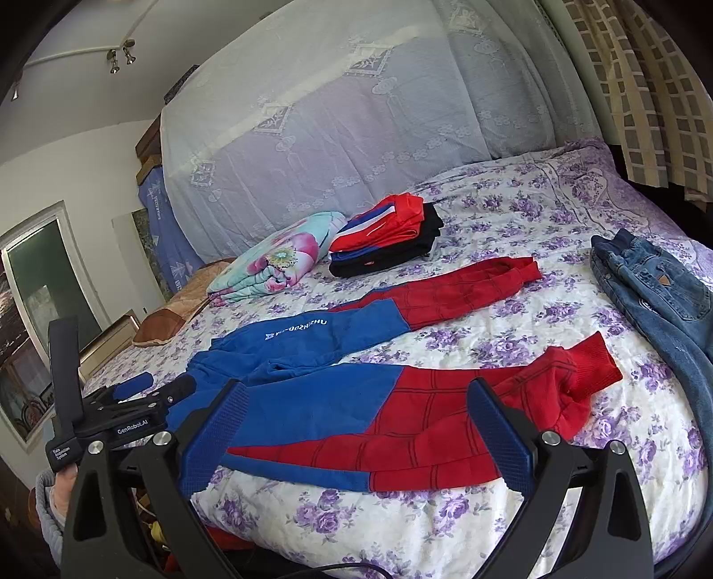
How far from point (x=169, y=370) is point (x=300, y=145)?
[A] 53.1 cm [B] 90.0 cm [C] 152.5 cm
B
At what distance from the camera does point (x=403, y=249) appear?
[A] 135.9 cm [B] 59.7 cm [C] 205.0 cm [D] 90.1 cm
B
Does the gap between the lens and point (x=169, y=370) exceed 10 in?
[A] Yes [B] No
A
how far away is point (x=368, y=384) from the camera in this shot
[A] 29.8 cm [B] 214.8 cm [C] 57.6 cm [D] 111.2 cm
A
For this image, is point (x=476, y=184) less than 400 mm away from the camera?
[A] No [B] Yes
A
